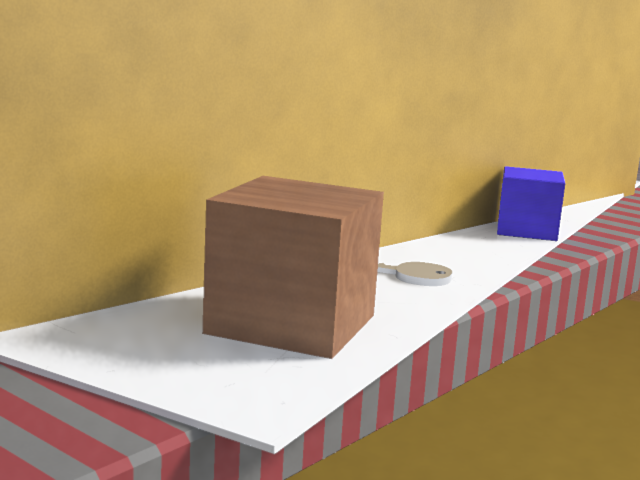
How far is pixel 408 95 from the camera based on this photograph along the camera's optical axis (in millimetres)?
381

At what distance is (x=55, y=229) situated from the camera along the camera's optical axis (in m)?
0.283

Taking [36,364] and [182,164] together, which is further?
[182,164]

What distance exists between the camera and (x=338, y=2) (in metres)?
0.342

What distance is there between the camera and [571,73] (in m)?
0.462

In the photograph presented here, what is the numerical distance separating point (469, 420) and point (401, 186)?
2033 mm

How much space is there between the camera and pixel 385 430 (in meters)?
2.262

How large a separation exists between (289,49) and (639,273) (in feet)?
0.703

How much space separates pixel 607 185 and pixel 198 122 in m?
0.281

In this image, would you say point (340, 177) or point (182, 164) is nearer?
point (182, 164)

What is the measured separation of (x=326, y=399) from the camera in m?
0.247

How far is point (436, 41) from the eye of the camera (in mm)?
385

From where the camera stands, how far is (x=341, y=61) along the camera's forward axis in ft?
1.148

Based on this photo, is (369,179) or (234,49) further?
(369,179)

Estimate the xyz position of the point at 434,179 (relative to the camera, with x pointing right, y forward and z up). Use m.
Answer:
(0.049, 0.406, 0.026)

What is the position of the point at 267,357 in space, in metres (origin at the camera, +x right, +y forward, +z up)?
(-0.015, 0.271, -0.034)

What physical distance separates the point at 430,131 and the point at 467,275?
69 millimetres
